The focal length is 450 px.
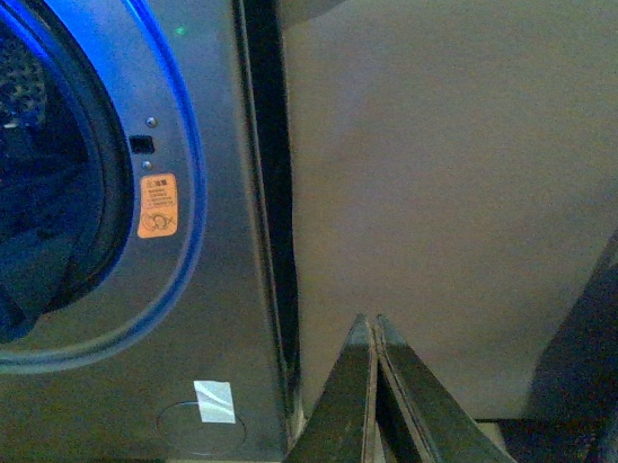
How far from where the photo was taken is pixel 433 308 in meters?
0.485

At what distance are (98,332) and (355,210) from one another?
0.313m

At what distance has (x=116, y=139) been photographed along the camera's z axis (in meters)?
0.380

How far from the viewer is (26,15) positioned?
1.084ft

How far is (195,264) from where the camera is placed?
440 millimetres

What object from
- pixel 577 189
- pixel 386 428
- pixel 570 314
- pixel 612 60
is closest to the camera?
pixel 386 428

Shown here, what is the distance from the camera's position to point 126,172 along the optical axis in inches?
15.56

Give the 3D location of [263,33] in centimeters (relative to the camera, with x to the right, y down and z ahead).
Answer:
(-3.7, -16.1, 36.2)

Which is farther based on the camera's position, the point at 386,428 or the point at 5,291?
the point at 5,291

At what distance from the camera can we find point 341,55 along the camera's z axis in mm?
349

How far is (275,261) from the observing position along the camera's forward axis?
46.2 centimetres

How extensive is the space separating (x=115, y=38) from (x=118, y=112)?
0.188 feet

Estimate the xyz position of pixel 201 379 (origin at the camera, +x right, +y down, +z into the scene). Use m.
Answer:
(-0.125, 0.171, 0.526)

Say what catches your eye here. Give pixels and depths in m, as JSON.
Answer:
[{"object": "washing machine", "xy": [222, 286], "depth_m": 0.451}, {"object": "grey-beige cabinet", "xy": [469, 175], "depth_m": 0.394}, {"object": "clothes", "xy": [18, 276], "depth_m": 0.421}]

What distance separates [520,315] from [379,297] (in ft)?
0.513

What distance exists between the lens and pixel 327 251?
0.454m

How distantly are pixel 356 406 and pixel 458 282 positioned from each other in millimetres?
420

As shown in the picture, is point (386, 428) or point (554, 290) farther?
point (554, 290)
